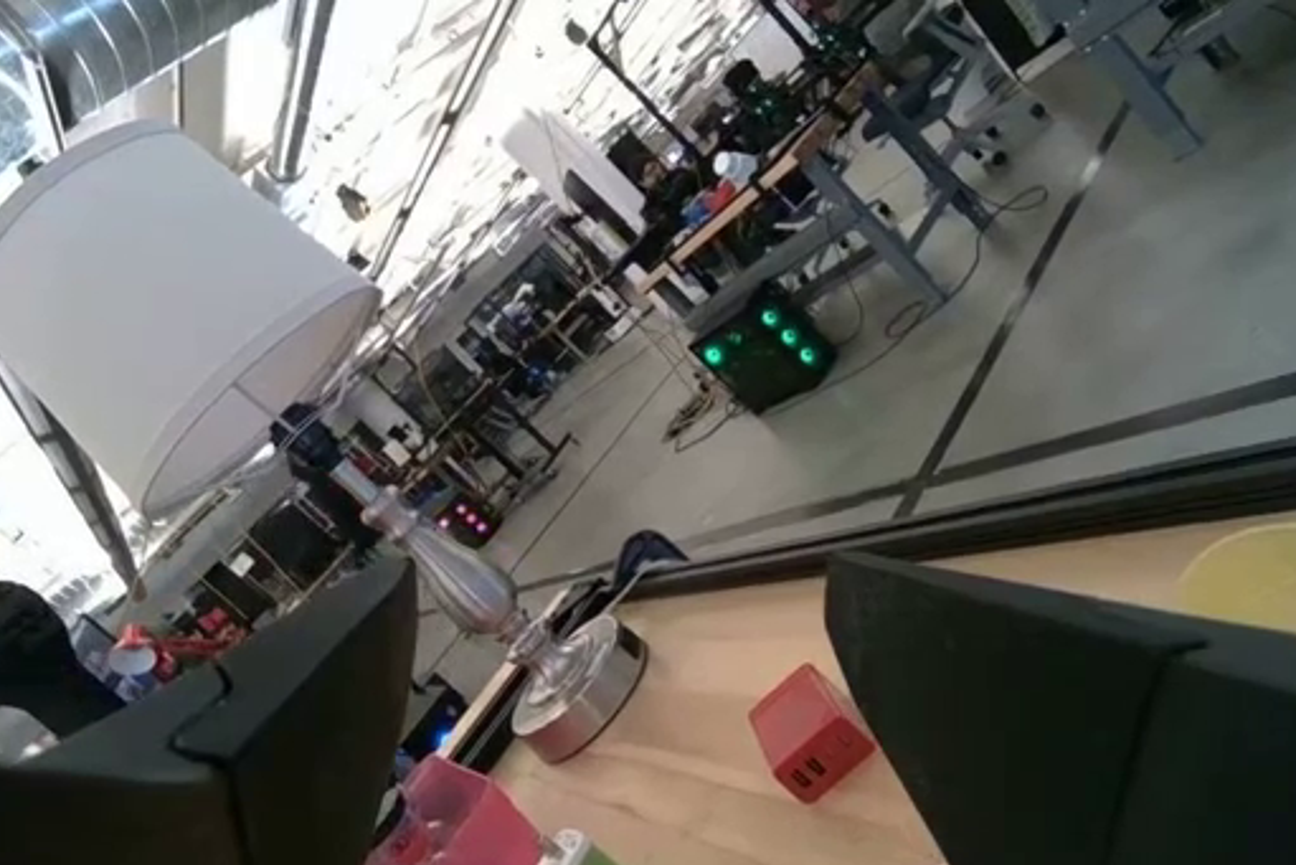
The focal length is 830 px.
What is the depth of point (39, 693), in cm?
63.5
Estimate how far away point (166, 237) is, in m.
0.558
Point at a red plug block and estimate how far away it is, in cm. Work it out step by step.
Location: (815, 739)
Endpoints: (772, 690), (843, 775)
Size in pixels = √((843 − 772)² + (775 − 690)²) = 111 px
Real size ≈ 5.6 cm
Distance from the camera = focal length × real size / size in pixels = 830 × 5.6 / 111 = 41.9 cm
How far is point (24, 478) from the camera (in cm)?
456.5
